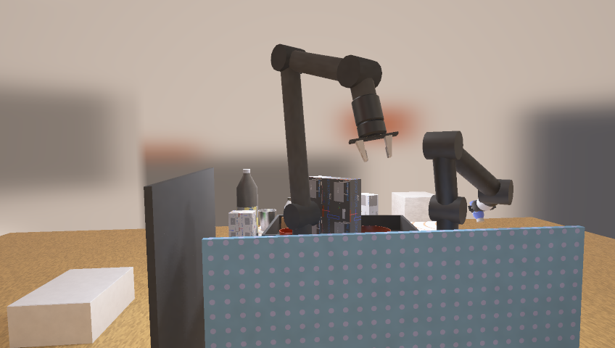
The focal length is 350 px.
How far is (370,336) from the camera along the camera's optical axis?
3.154 feet

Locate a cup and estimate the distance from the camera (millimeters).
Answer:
[266, 217], 1678 millimeters

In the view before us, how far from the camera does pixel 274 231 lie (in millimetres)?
1555

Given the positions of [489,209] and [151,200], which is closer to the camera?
[151,200]

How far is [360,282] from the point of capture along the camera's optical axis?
948mm

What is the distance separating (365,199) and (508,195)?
64.2cm

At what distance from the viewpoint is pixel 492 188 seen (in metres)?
1.289

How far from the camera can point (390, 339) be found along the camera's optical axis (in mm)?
967

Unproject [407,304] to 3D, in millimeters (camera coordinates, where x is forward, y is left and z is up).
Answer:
(965, -275, -359)

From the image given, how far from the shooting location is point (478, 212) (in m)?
1.542

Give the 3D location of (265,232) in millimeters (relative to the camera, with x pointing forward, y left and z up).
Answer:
(1354, 163, -225)

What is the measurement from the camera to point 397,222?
65.67 inches

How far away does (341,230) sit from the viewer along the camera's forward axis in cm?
111.2

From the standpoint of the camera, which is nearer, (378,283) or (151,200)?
(151,200)

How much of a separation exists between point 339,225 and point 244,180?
513mm

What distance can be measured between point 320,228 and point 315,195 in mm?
114

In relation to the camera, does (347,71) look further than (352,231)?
No

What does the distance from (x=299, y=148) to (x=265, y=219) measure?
71.4cm
